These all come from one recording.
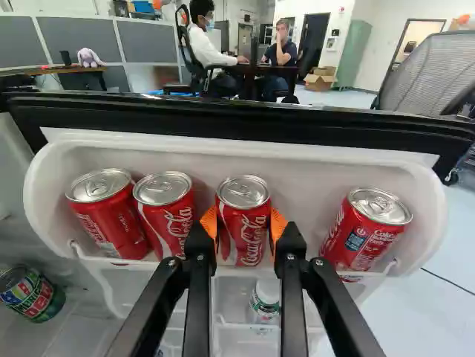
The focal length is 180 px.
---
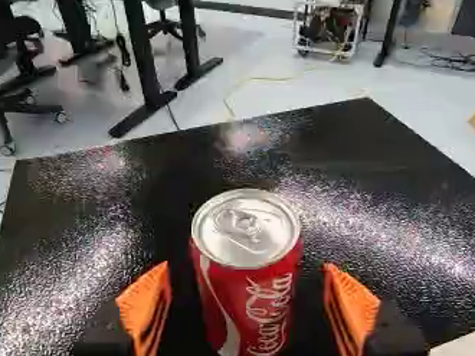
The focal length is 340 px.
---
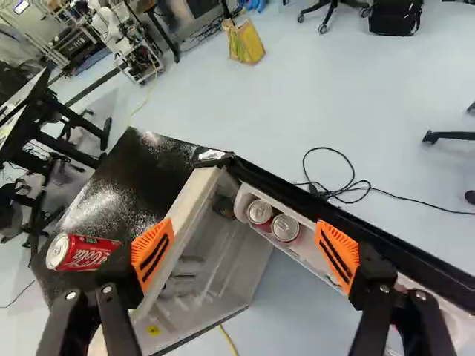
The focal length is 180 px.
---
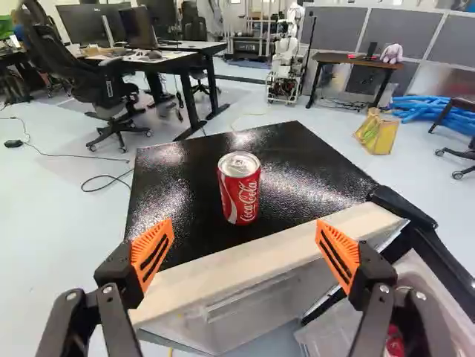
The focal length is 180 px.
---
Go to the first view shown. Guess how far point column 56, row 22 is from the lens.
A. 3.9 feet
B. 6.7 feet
B
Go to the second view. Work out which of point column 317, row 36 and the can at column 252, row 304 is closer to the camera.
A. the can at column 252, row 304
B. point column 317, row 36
A
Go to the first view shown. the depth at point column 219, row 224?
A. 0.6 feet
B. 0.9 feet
A
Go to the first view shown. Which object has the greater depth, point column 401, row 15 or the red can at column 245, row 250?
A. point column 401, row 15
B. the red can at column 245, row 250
A
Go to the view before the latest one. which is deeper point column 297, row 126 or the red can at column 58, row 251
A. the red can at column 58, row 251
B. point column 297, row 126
B
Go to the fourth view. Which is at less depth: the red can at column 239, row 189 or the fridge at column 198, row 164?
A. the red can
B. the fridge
A
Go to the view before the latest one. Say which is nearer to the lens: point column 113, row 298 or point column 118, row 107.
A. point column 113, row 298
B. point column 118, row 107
A
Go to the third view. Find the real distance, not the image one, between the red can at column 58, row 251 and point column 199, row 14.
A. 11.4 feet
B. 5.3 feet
A
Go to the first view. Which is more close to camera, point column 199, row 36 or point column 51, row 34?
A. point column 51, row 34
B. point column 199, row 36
B
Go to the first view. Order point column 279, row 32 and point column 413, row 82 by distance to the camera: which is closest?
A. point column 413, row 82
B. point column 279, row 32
A
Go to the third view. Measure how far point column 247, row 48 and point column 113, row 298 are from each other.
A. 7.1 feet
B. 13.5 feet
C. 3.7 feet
A
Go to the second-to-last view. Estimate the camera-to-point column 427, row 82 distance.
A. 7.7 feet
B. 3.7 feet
B
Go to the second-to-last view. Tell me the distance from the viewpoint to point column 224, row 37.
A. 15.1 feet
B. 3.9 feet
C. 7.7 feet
C
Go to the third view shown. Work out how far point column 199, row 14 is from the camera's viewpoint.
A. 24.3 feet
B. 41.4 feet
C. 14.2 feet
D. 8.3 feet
D
